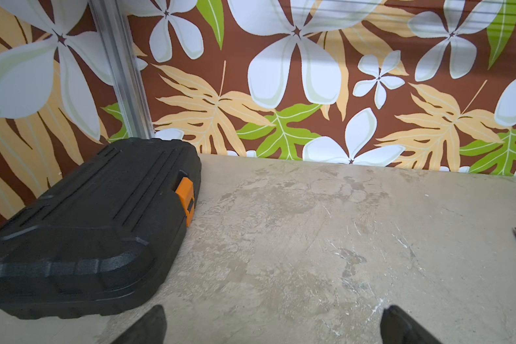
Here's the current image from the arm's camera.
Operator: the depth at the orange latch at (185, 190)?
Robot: 0.274 metres.
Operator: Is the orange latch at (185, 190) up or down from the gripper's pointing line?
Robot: Down.
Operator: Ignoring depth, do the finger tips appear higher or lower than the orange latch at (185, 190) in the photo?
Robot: Lower.
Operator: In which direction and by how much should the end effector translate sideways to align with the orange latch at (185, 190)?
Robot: Left: 0.112 metres.
